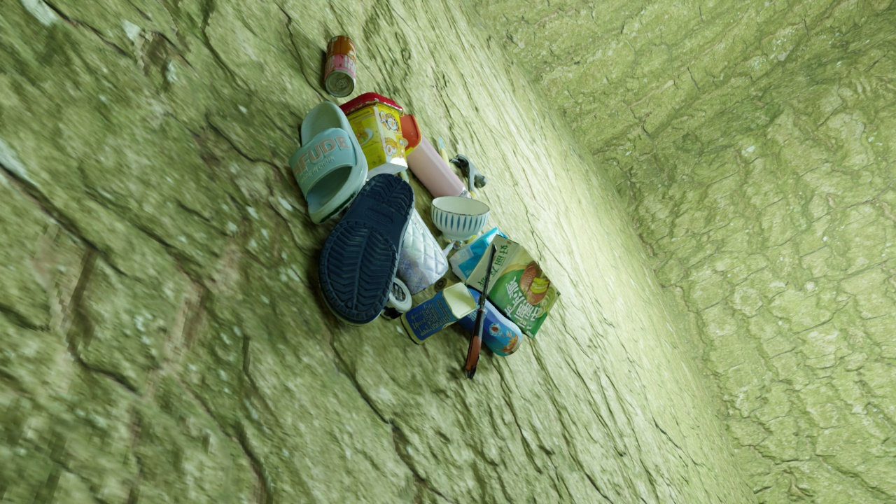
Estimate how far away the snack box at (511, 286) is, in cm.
122.6
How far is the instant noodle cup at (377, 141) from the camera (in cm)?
111.0
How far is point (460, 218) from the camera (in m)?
1.24
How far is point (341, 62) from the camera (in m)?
1.20
